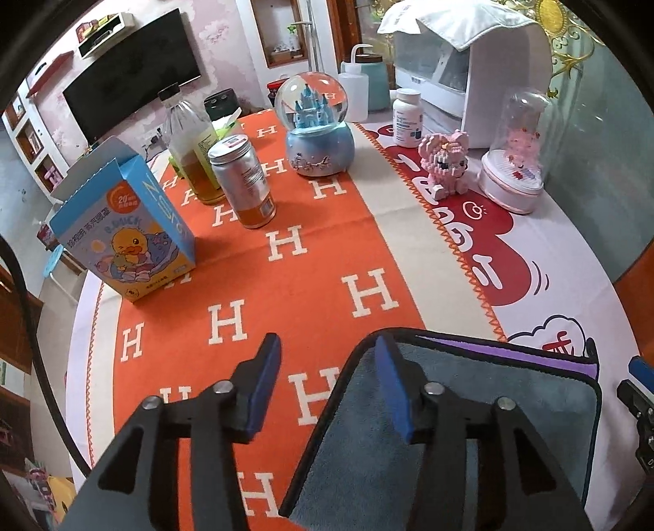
pixel (299, 360) depth estimate: 0.21 m
pixel (341, 127) z-depth: 0.30 m
camera proximity the towel at (525, 388) vs pixel (371, 122): the towel at (525, 388)
